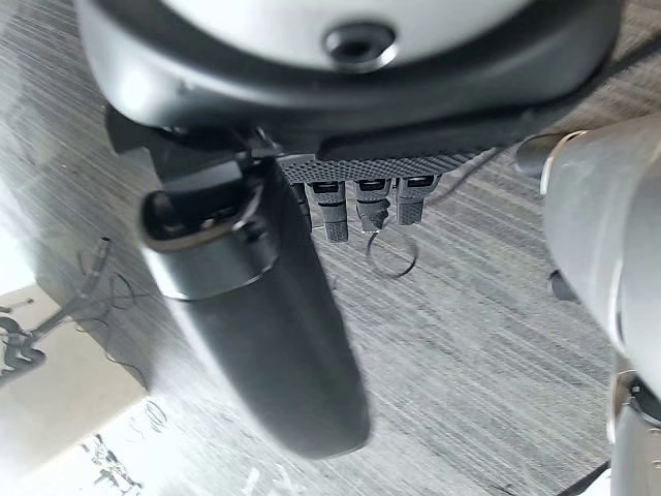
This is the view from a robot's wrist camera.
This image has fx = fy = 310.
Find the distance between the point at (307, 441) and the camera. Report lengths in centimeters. Close to 8.6 cm.
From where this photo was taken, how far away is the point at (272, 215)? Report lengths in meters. It's about 0.062 m away.
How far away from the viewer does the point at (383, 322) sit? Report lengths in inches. Depth: 30.1 in.
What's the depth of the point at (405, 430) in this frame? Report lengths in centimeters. Approximately 82.9 cm.
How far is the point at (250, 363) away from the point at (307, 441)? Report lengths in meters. 0.033 m
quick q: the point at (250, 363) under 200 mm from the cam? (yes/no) Yes
